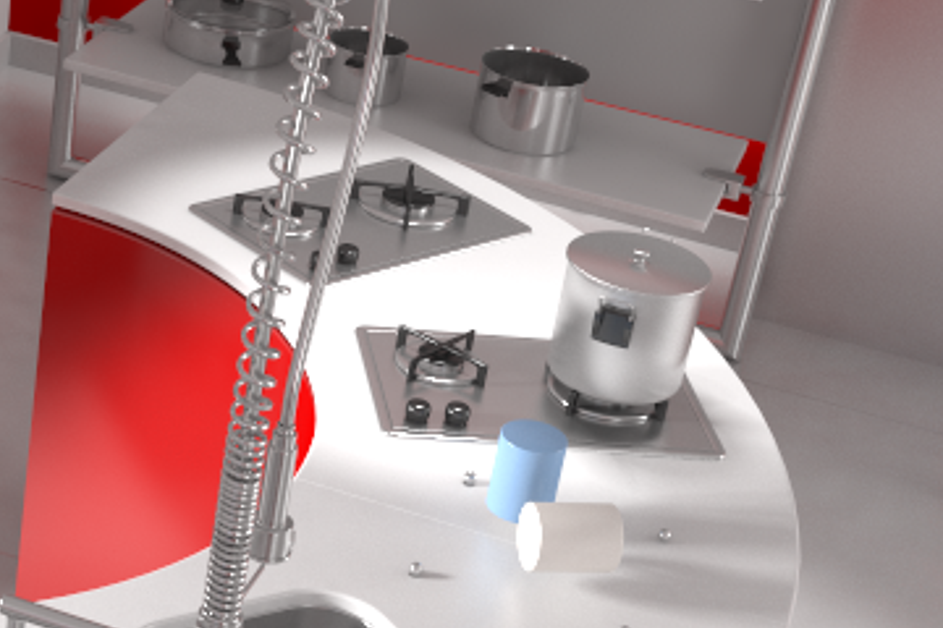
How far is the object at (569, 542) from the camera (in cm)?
268.1
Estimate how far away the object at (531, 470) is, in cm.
278.3
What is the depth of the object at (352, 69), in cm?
524.8
